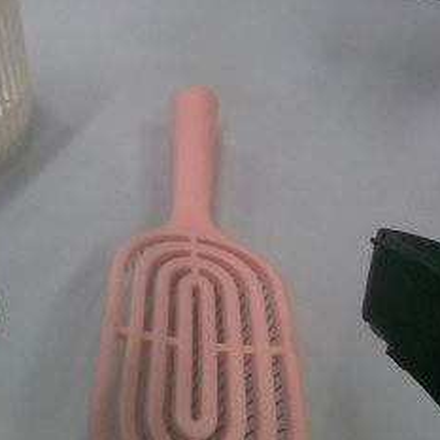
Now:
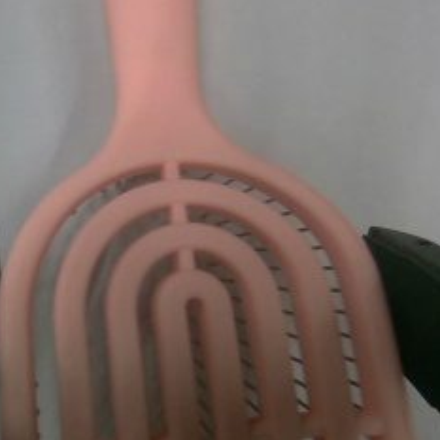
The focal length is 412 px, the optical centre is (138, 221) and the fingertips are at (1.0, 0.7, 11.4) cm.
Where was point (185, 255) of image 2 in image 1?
[195, 268]
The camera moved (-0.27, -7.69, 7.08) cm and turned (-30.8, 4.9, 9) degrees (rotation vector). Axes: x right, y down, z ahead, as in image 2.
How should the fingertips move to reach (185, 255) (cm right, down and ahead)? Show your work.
Same point in image 1: (195, 268)
Lens distortion: small
With the camera's turn undone = (195, 268) rotated by (30.8, -4.9, -9) degrees = (151, 29)
Parallax in y = 29 - 255 = -226 px
Pixels from centre = 29 - 221 = -192 px
Depth = (focal length × move down - pixels from centre × move ahead) / parallax = (412 × (-7.69) - (-192) × 7.08) / (-226) = (-3168.28 - (-1359.36)) / (-226) = -1808.92 / (-226) = 8.0 cm
Right of the camera = (x - centre x) × depth / focal length = (185 - 138) × 8.0 / 412 = 0.9 cm
Down from the camera = (y - centre y) × depth / focal length = (255 - 221) × 8.0 / 412 = 0.7 cm
Offset = (right, down, depth) - fingertips = (0.9, 0.7, 8.0) - (1.0, 0.7, 11.4) = (-0.1, 0.0, -3.4) cm
Is that point where the fingertips would close? maybe
